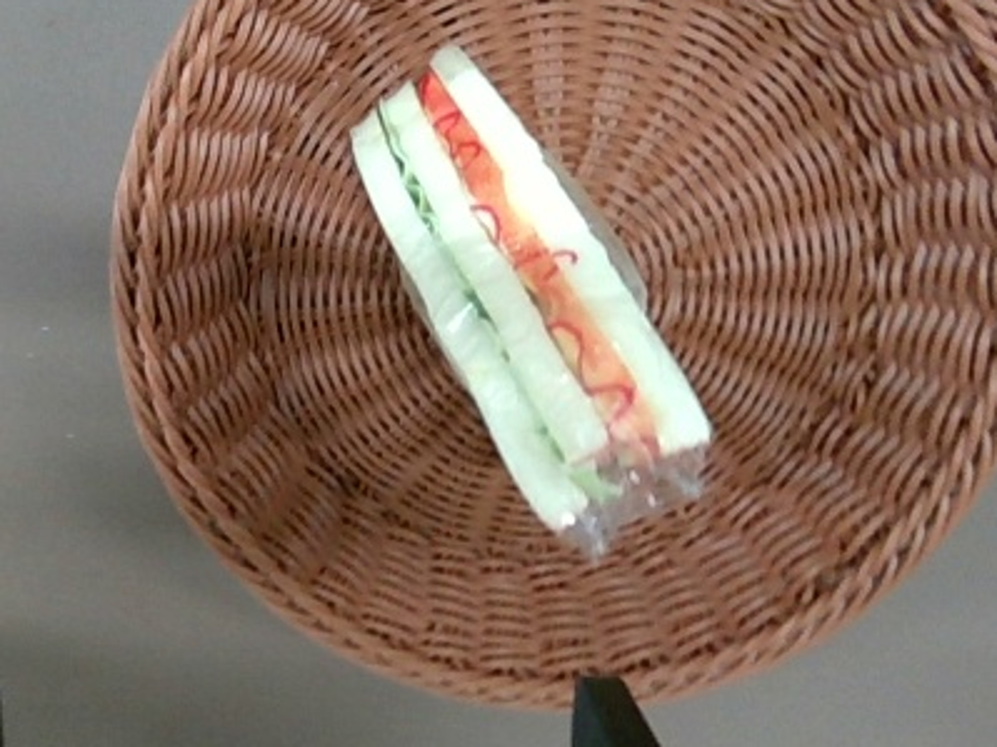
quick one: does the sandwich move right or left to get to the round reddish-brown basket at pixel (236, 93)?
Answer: left
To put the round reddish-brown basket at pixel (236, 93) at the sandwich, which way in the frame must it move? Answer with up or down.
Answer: down
